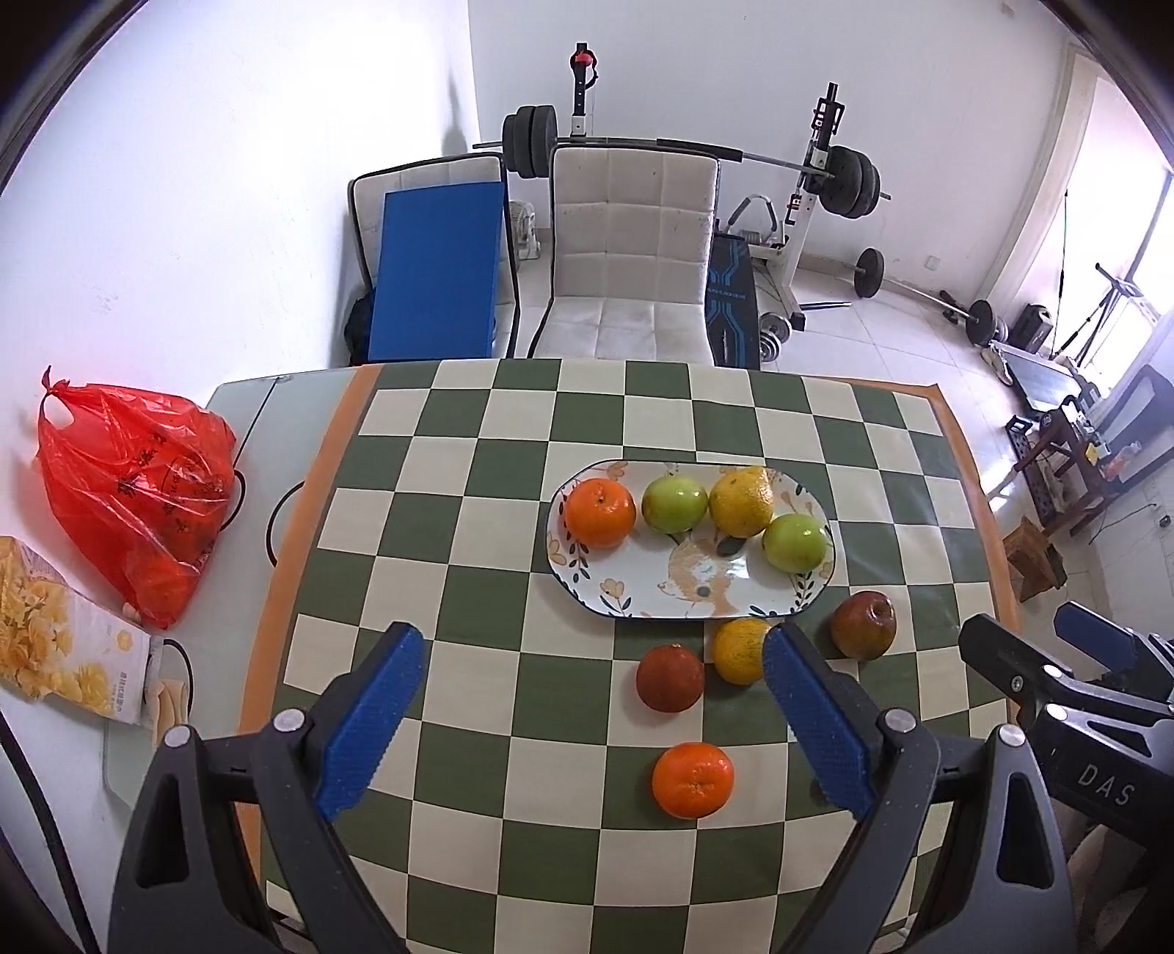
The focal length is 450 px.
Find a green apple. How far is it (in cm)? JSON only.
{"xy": [674, 501], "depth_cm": 38.2}
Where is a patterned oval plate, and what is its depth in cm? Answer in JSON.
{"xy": [695, 574], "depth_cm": 39.7}
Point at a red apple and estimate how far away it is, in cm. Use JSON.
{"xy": [862, 621], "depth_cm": 32.7}
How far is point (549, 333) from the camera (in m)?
1.011
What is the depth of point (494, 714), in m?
0.340
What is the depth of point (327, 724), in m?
0.068
